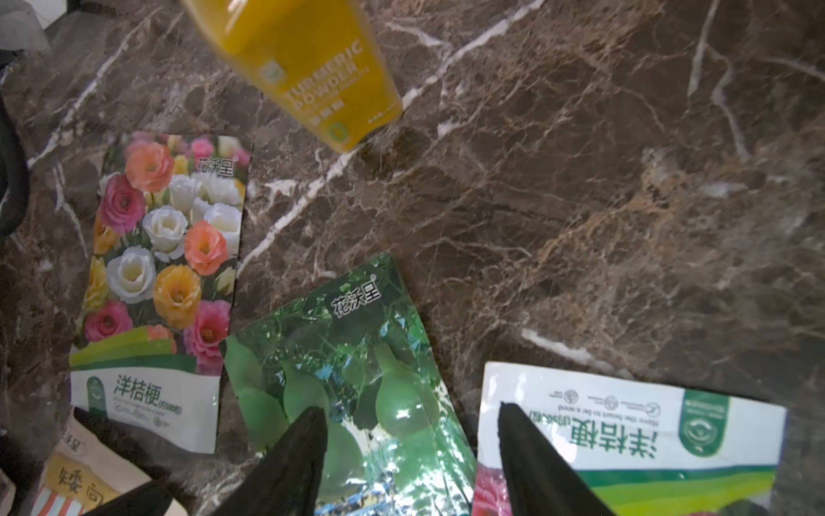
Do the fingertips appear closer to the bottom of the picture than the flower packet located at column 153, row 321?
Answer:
yes
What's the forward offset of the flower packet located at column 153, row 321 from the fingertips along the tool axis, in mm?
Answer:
around 82 millimetres
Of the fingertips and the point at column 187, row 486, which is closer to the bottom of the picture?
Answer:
the point at column 187, row 486
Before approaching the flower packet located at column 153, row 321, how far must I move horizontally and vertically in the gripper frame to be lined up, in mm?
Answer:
164 millimetres left; 28 millimetres down
